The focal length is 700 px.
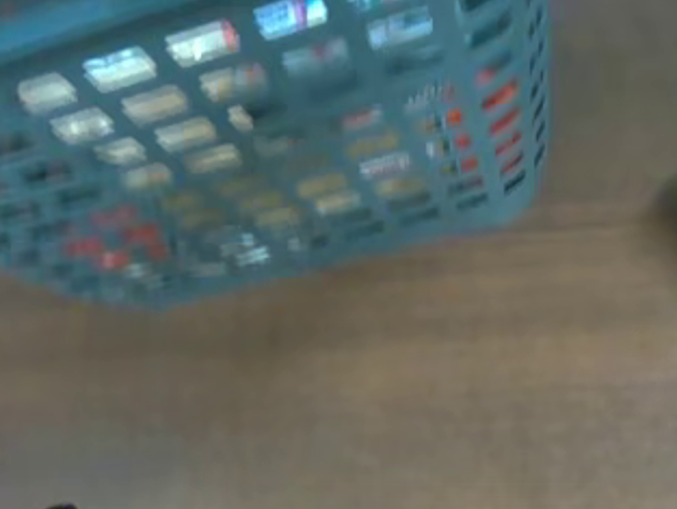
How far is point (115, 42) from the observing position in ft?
0.880

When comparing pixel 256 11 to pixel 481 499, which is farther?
pixel 481 499

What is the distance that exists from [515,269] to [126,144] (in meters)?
0.243

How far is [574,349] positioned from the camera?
412 millimetres

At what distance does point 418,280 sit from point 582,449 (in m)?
0.155

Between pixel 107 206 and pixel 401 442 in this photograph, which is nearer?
pixel 107 206

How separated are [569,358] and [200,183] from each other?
234 mm

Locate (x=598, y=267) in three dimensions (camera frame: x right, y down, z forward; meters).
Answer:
(0.165, 0.008, 0.428)

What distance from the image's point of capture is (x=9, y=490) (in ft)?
1.712

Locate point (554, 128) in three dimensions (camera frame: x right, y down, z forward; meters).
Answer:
(0.154, -0.089, 0.484)

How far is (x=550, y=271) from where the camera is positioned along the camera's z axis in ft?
1.441

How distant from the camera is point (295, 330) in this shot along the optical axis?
0.492m

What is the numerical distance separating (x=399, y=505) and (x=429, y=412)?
0.058 m

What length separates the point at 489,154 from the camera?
14.79 inches

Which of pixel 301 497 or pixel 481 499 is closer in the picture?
pixel 481 499

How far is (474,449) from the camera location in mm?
409

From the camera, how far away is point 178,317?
534mm

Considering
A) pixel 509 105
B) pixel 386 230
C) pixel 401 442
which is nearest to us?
pixel 509 105

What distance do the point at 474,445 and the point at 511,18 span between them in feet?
0.803

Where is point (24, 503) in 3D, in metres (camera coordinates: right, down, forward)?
(-0.211, 0.171, 0.513)

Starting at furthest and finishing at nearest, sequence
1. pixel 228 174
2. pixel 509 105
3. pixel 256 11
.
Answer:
pixel 228 174 → pixel 509 105 → pixel 256 11

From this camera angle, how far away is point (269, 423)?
1.539 feet

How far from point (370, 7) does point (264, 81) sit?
0.060 m
